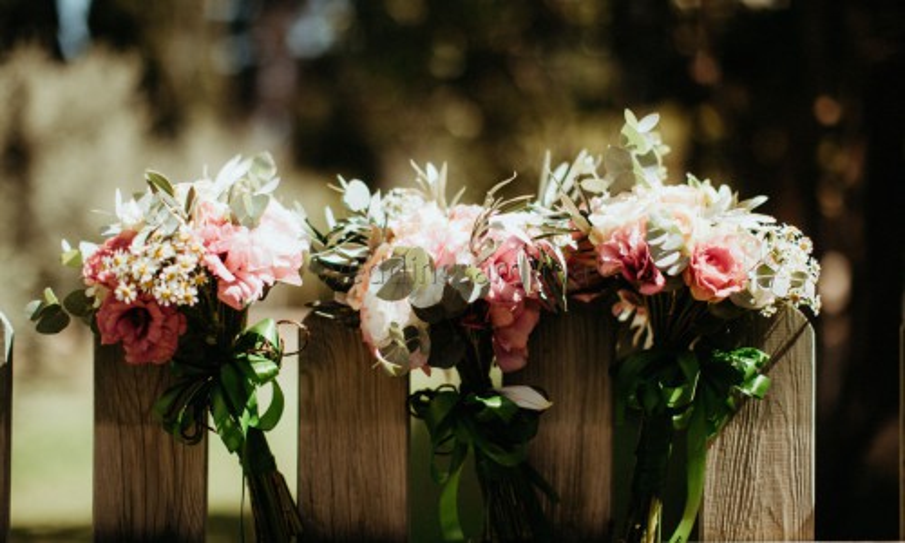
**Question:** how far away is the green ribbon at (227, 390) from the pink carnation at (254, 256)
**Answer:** 12 cm

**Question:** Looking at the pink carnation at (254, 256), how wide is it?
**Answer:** 8 cm

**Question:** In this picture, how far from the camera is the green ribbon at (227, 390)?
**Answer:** 126 cm

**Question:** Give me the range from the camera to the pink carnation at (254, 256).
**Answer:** 124 cm

